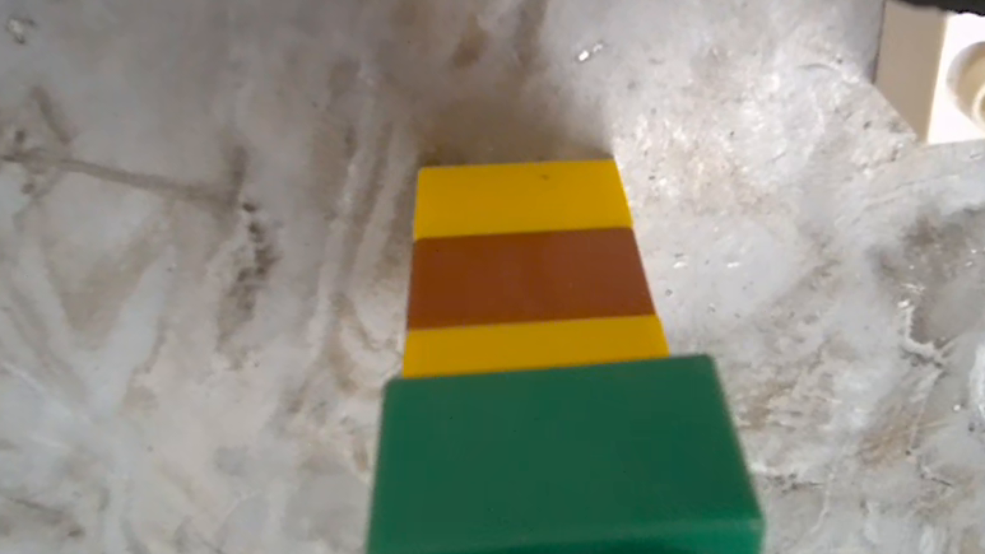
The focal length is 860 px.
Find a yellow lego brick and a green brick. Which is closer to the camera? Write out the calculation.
Yellow lego brick: pixel (492, 345), depth: about 10.3 cm
Green brick: pixel (568, 510), depth: about 6.9 cm
Depths: 6.9 < 10.3
Closer: green brick
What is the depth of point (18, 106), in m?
0.125
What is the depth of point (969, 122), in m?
0.119
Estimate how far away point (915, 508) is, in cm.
19.6
